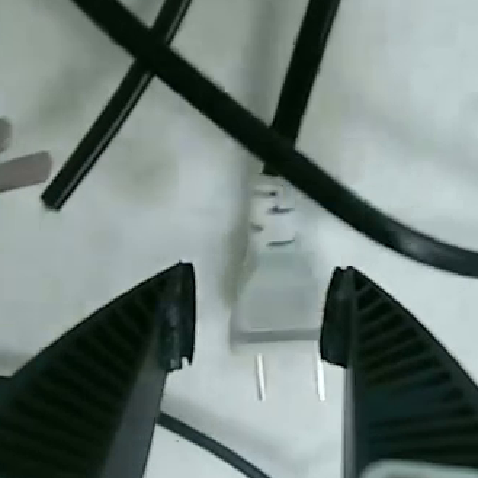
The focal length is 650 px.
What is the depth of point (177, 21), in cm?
11.3
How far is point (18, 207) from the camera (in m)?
0.133
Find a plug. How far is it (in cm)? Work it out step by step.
Position in the image: (278, 308)
Opposite edges: (238, 290), (316, 287)
Size in pixels = sqrt((316 - 238)^2 + (290 - 287)^2) = 78 px
Real size: about 1.6 cm
Distance = focal length * real size / size in pixels = 650 * 1.6 / 78 = 13.3 cm
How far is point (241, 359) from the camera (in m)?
0.151
